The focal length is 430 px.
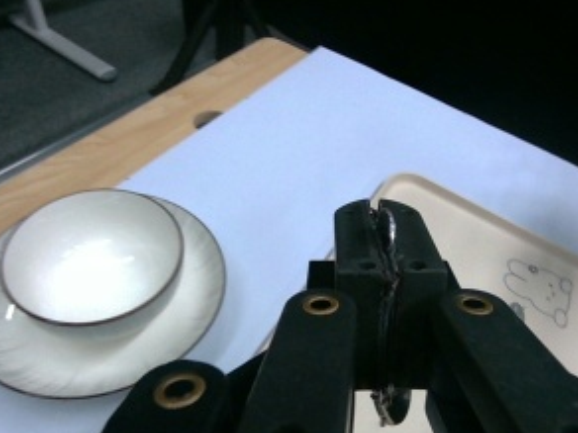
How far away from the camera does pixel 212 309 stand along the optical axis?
1.108ft

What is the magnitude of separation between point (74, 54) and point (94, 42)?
16.6cm

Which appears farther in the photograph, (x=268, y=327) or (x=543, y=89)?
(x=543, y=89)

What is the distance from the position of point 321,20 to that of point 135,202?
1.216m

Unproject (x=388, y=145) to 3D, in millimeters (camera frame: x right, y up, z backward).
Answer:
(130, 92, -550)

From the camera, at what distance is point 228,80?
0.628 metres

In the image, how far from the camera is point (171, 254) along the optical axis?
1.101ft

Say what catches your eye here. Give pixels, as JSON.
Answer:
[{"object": "thin handle", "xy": [386, 246]}]

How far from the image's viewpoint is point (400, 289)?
0.078 m

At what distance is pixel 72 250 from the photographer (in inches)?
13.33

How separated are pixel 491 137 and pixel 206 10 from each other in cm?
120.7

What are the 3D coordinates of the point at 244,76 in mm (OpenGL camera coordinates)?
(-63, 205, -642)

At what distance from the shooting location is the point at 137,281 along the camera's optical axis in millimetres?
339

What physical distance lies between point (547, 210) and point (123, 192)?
47.6cm

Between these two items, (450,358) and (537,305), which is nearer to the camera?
(450,358)

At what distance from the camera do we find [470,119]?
0.616 m

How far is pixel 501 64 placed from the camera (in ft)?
3.496

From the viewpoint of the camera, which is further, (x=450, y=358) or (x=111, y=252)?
(x=111, y=252)
